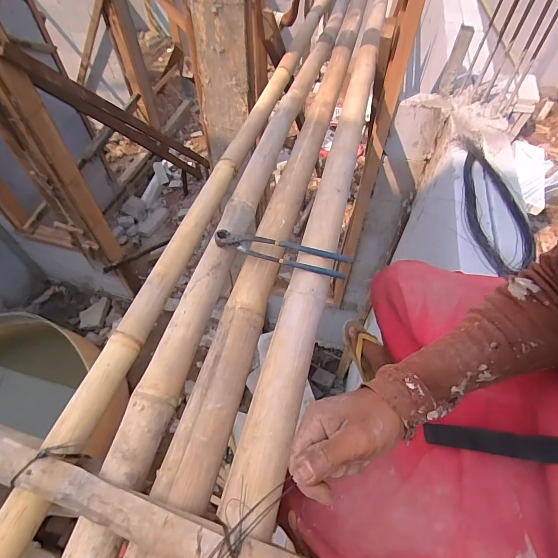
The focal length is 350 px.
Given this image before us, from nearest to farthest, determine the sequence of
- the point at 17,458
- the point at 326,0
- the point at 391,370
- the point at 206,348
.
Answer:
the point at 391,370
the point at 17,458
the point at 326,0
the point at 206,348

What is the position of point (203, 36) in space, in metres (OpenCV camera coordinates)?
(-0.222, -0.716, 0.997)

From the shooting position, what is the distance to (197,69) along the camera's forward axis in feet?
3.62

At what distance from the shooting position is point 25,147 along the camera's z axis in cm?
162.1

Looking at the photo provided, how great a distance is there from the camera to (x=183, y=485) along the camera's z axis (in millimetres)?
404

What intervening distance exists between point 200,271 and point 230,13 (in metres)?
0.81

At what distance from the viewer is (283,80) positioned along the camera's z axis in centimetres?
96.6

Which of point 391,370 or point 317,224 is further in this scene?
point 317,224

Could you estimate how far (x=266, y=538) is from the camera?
37.1 cm

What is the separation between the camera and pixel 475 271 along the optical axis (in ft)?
2.29

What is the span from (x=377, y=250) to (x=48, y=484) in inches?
57.19

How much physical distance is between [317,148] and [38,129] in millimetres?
1442

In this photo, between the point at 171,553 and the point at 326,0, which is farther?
the point at 326,0

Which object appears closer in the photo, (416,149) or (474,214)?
(474,214)

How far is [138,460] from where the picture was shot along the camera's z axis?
0.43 m

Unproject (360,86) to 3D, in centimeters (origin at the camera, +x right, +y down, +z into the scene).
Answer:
(22.5, -52.9, 92.9)

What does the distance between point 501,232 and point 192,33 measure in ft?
3.28

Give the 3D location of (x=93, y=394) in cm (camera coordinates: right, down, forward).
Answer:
(-24.0, 14.8, 47.6)

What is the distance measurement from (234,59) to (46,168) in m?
1.21

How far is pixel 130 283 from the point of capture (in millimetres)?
2693

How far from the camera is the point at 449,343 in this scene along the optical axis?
34.0 centimetres

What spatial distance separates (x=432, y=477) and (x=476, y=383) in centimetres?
16.3

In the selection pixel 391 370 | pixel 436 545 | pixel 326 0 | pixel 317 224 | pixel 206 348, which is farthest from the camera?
pixel 206 348
